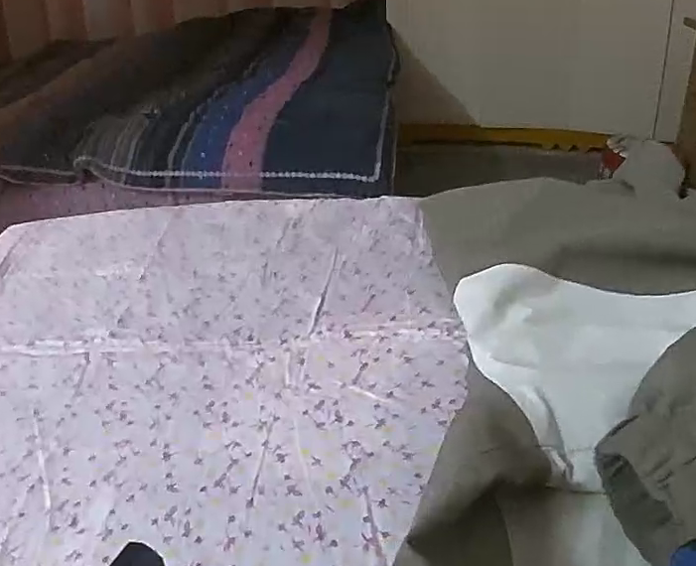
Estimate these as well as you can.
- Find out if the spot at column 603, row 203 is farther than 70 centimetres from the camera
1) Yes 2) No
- 2) No
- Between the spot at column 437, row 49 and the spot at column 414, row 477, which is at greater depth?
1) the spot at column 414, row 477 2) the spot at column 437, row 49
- 2) the spot at column 437, row 49
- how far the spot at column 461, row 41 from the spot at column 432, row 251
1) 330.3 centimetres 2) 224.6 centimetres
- 2) 224.6 centimetres
